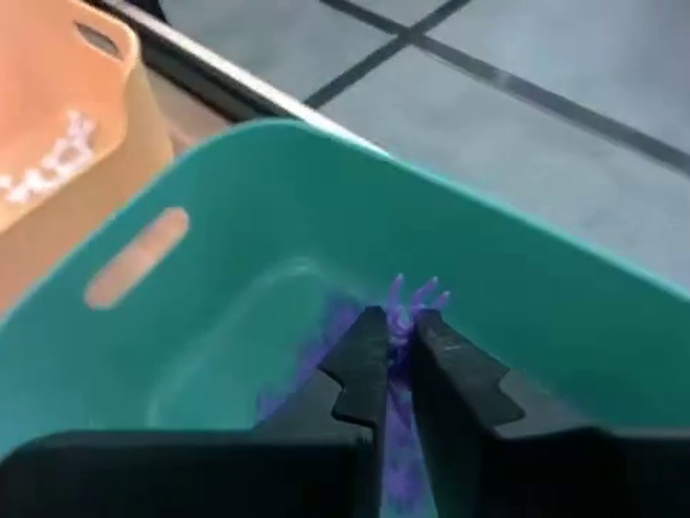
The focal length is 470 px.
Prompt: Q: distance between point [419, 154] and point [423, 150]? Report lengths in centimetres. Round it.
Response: About 2 cm apart.

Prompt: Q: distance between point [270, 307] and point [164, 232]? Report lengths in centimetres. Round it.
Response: About 6 cm apart.

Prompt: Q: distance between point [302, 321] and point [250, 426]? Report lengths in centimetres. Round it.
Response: About 5 cm apart.

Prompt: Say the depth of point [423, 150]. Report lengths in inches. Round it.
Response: It's about 56 in away.

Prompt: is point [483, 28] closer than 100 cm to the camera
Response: No

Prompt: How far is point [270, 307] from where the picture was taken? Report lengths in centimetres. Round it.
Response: Close to 22 cm.

